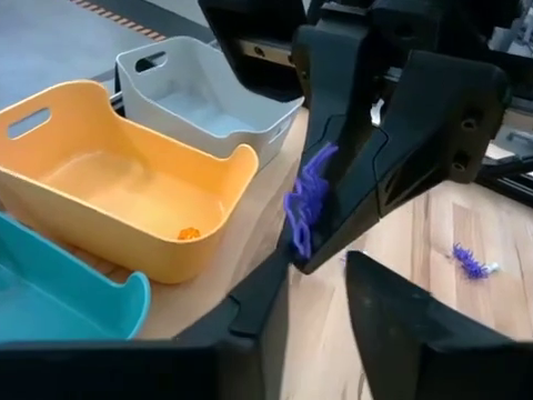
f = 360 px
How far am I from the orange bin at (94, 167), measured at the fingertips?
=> Approx. 34.1 cm
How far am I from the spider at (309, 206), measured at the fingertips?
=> Approx. 2.0 cm
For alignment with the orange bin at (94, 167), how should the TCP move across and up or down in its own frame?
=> 21.0 cm left, then 3.6 cm down
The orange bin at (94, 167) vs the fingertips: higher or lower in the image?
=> Higher
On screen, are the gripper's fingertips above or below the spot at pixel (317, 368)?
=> Above
